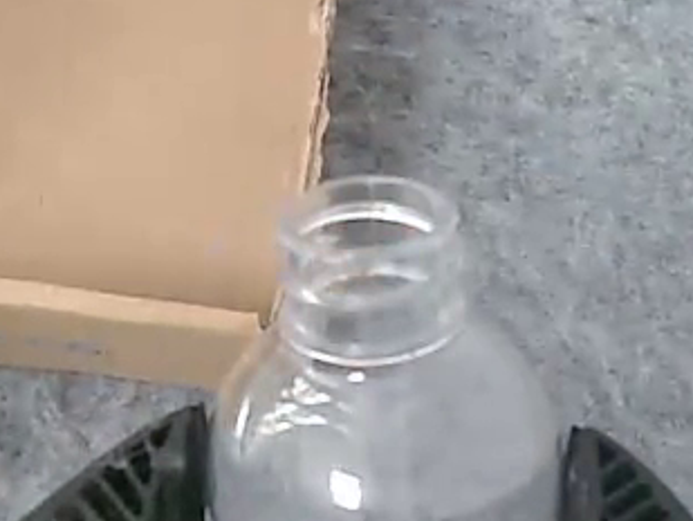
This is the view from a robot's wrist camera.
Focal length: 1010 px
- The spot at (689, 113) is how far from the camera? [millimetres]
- 293 mm, roughly.
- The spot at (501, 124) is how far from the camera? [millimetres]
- 289 mm, roughly.
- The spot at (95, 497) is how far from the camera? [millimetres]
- 115 mm, roughly.
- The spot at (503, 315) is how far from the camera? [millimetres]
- 263 mm, roughly.
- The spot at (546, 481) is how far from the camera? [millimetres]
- 128 mm, roughly.
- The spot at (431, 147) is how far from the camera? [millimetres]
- 285 mm, roughly.
